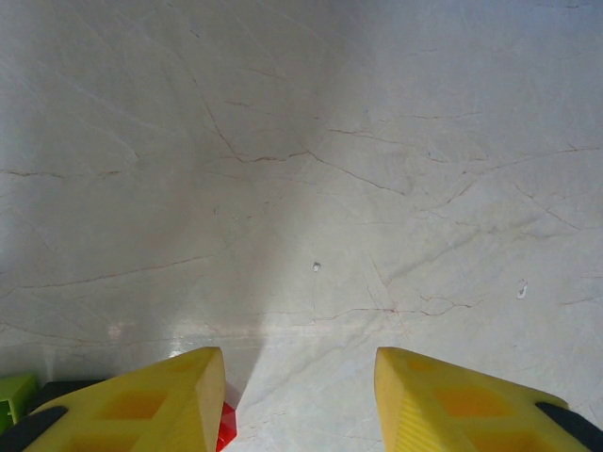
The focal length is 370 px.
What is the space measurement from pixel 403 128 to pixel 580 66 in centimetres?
11.7

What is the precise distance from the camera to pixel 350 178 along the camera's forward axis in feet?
0.643

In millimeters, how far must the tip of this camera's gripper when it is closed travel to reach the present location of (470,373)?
40

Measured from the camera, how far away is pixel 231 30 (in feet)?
0.565

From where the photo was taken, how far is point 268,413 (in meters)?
0.209

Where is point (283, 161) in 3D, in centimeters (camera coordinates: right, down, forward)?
(-0.7, -3.3, 18.7)

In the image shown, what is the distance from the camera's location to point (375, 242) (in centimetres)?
20.5

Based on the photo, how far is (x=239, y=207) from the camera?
18.7 centimetres

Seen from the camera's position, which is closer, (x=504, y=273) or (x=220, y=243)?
(x=220, y=243)

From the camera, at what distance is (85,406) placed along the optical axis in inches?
2.48

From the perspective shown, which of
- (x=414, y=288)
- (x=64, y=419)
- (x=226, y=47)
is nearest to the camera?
(x=64, y=419)

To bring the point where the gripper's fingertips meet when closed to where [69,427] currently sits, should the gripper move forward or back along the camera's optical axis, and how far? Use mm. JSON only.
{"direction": "back", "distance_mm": 35}

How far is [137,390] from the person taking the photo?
0.070m

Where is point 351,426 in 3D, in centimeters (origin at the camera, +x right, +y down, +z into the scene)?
(3.4, 12.0, 22.2)

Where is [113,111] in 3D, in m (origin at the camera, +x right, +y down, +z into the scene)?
(-0.083, -0.053, 0.168)

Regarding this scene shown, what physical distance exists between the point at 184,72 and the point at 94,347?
14.2 cm

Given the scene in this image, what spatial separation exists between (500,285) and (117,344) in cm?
22.2

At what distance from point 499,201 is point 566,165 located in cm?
5.0

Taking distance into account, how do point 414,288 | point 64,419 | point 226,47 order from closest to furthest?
1. point 64,419
2. point 226,47
3. point 414,288

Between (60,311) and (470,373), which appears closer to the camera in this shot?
(470,373)

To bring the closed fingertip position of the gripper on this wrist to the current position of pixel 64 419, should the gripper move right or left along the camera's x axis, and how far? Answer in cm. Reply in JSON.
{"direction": "left", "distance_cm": 3.8}

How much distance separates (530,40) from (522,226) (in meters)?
0.106

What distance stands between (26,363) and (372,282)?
0.180 m

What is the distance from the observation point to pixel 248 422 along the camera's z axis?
0.679 ft

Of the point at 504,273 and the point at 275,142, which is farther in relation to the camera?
the point at 504,273

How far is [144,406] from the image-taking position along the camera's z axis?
71 mm

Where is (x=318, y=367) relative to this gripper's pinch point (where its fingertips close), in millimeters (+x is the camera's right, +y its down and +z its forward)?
(12, 45, 118)
